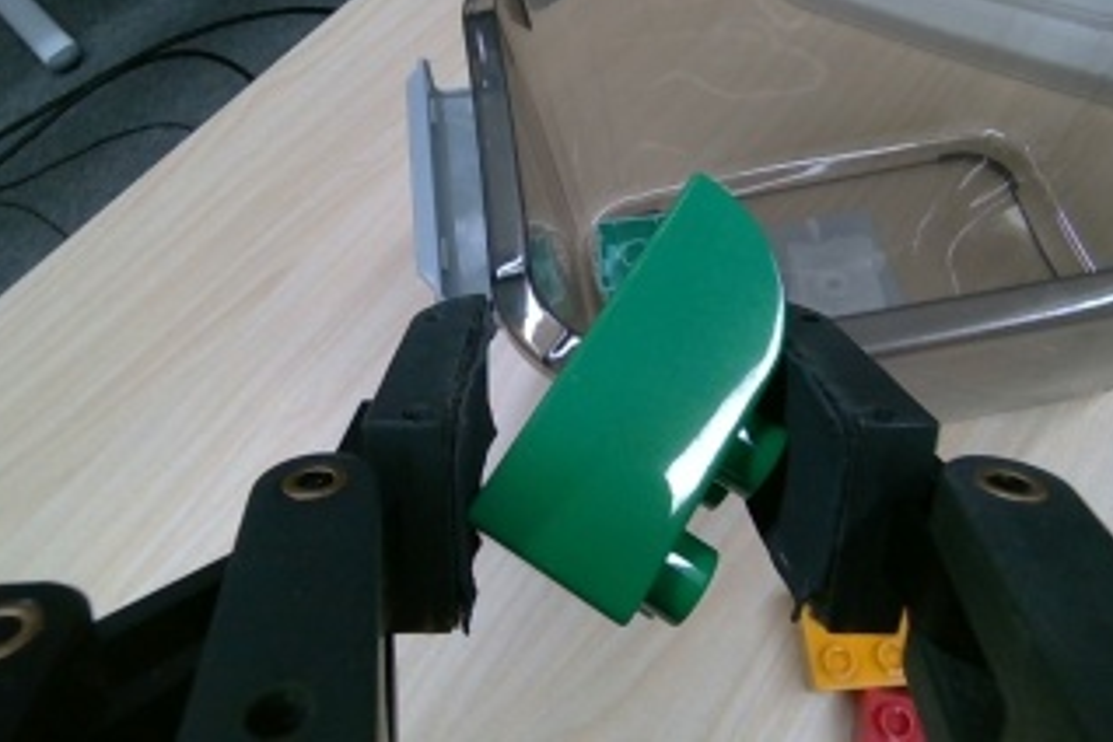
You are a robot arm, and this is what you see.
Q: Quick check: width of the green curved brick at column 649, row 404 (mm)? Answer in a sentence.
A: The green curved brick at column 649, row 404 has a width of 27 mm.
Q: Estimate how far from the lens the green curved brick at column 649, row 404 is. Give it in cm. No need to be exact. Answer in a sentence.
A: The distance from the camera to the green curved brick at column 649, row 404 is 9 cm.
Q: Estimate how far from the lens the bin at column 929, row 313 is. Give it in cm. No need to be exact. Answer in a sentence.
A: From the viewpoint of this photo, the bin at column 929, row 313 is 16 cm away.
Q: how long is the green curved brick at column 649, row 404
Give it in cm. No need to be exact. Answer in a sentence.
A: Taking its longest dimension, the green curved brick at column 649, row 404 measures about 5 cm.
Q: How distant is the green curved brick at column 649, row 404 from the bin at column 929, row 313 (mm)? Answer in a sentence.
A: The green curved brick at column 649, row 404 lies at a distance from the bin at column 929, row 313 of about 103 mm.
